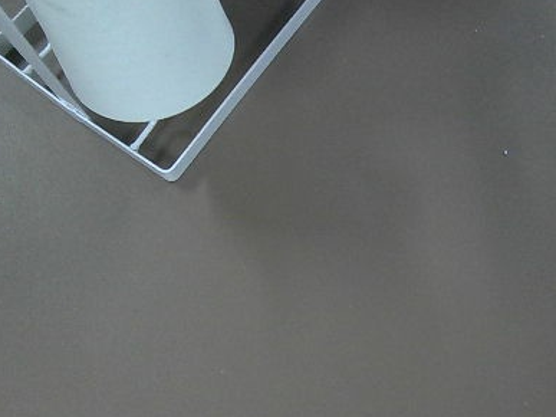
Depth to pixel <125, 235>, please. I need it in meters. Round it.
0.38
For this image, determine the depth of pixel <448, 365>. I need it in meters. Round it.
0.34
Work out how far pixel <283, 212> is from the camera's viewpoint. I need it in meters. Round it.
0.38
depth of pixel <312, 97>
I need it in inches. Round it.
16
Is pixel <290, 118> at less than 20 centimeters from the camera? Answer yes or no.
No
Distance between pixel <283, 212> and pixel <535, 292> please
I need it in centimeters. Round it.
15
